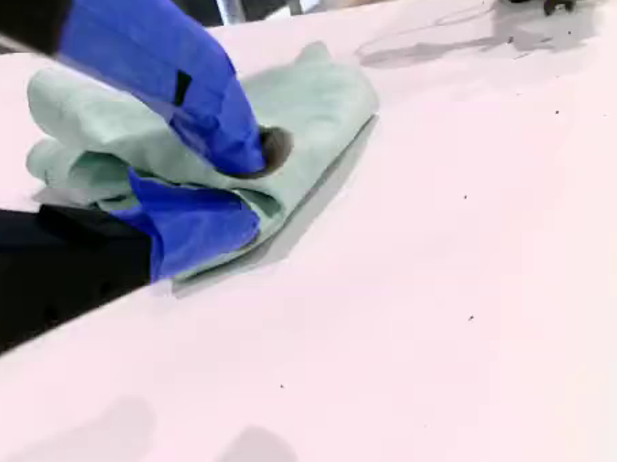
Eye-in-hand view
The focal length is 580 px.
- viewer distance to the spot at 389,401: 140 millimetres
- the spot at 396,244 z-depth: 203 millimetres
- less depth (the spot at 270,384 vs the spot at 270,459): The spot at 270,459
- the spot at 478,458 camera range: 121 millimetres
